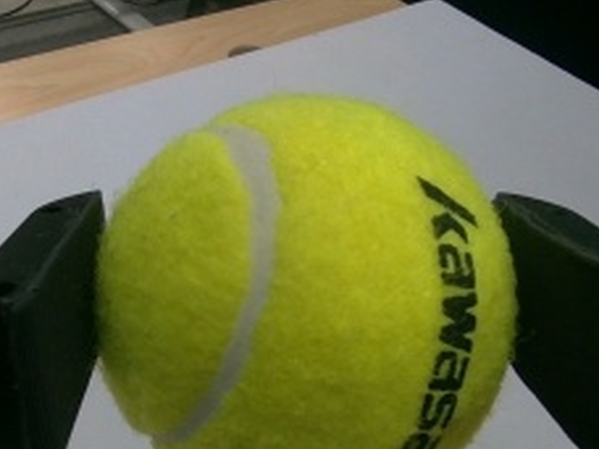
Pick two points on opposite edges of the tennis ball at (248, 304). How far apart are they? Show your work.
Actual size: about 6.6 cm
Edge pixels: (98, 304), (513, 304)
Size in pixels = 513 - 98 = 415 px
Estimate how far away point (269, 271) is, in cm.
7.6
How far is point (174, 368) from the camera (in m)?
0.083
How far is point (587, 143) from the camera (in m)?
0.472
